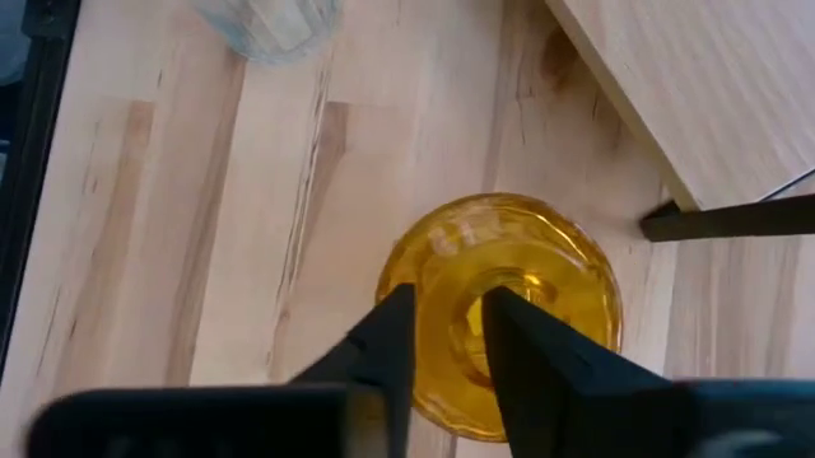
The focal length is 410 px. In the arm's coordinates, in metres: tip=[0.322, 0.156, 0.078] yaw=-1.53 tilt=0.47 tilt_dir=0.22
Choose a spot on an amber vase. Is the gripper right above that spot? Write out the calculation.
Amber vase: at (520, 242)
Spot straight below the gripper: (455, 299)
Offset right in the picture ≈ 0.017 m
Offset up in the picture ≈ 0.014 m
Picture right, in the arm's axes = (cos(yaw), sin(yaw)) = (cos(-1.53), sin(-1.53)) = (0.041, -0.999)
Picture up, in the arm's axes = (-sin(yaw), cos(yaw)) = (0.999, 0.041)
Move = offset right × picture right + offset up × picture up = 0.017 × (0.041, -0.999) + 0.014 × (0.999, 0.041) = (0.015, -0.016) m
Target = tip + move = (0.322, 0.156) + (0.015, -0.016) = (0.337, 0.140) m
Distance to move = √(0.015² + (-0.016)²) = 0.022 m
Lined up (within 0.02 m)? 0.022 ≥ 0.02, so no
